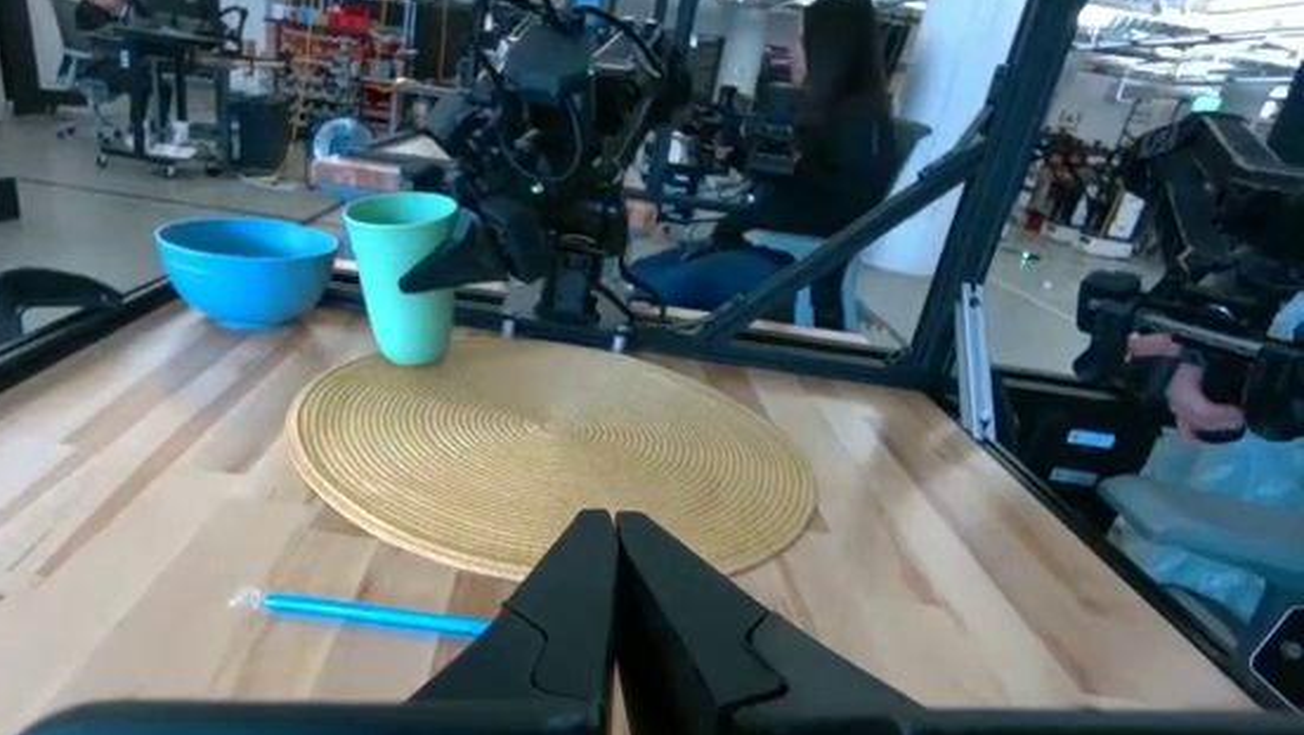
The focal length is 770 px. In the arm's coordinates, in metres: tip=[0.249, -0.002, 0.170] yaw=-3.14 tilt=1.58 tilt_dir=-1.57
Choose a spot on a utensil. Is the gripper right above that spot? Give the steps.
Utensil: pixel (372, 615)
Going straight down, the gripper lands: below the picture
Gap right in the picture ≈ -0.075 m
Gap up in the picture ≈ 0.205 m
Picture right, in the arm's axes = (cos(yaw), sin(yaw)) = (cos(-3.14), sin(-3.14)) = (-1.000, -0.002)
Picture up, in the arm's axes = (-sin(yaw), cos(yaw)) = (0.002, -1.000)
Move = gap right * picture right + gap up * picture up = -0.075 * (-1.000, -0.002) + 0.205 * (0.002, -1.000) = (0.075, -0.205) m
New position = tip + move = (0.249, -0.002) + (0.075, -0.205) = (0.324, -0.207) m
Distance to move = sqrt(0.075^2 + (-0.205)^2) = 0.218 m
Lined up (within 0.02 m)? 0.218 >= 0.02, so no
